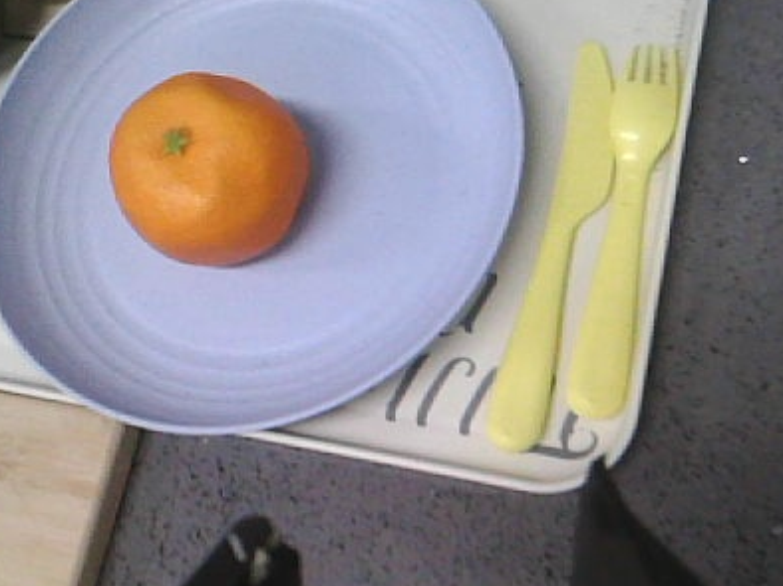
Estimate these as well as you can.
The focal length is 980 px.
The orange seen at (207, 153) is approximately 7 cm in width.
